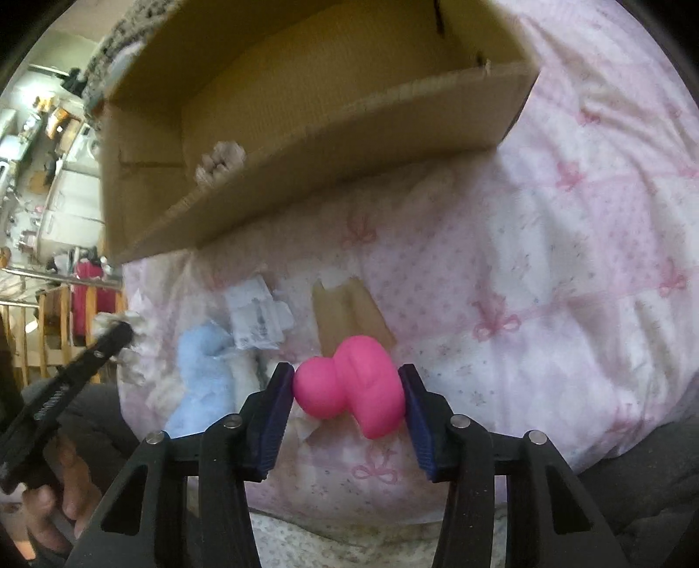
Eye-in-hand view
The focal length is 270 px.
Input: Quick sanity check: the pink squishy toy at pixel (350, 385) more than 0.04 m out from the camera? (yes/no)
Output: yes
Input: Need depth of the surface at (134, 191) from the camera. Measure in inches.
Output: 7.0 in
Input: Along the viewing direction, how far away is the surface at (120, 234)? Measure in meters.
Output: 0.164 m
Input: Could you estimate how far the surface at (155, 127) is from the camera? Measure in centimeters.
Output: 19.3 cm
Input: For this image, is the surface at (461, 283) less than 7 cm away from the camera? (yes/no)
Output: no
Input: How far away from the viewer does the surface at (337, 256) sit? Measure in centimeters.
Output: 16.0 cm
